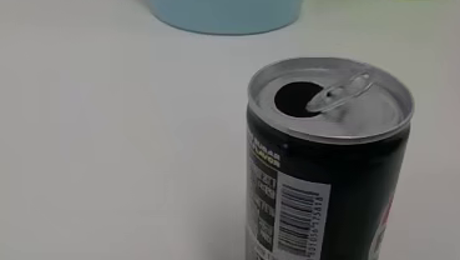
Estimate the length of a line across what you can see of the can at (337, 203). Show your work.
True size ≈ 4.8 cm
Edge pixels: (247, 203), (391, 204)
Apparent size = √((391 - 247)² + (204 - 203)²) = 144 px
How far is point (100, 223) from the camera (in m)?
0.245
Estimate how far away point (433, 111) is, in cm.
35.1
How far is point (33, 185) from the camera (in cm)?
26.5
